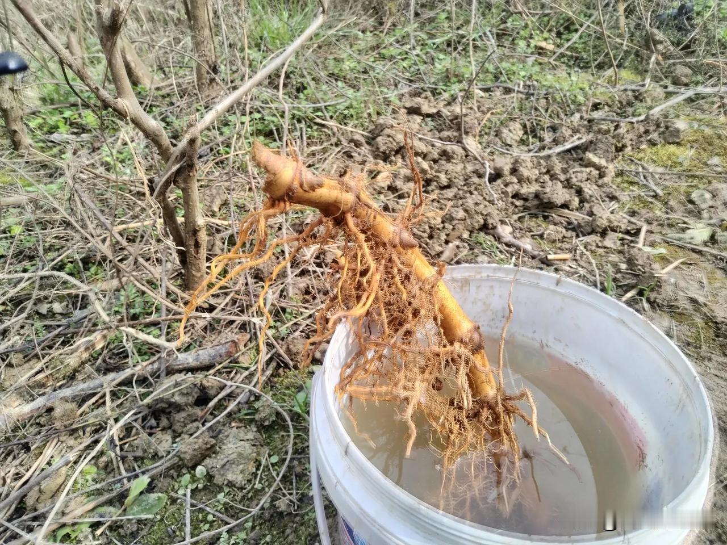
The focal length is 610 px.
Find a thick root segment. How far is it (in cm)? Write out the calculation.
Pixel: (387, 311)
Opposite edges: (253, 152), (518, 477)
Apparent size = sqrt((518 - 253)^2 + (477 - 152)^2) = 419 px
Physical size: about 27.0 cm
Distance = focal length * physical size / apparent size = 610 * 27.0 / 419 = 39.3 cm
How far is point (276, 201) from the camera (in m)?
0.343
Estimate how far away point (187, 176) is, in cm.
42.1
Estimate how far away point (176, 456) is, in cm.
42.6
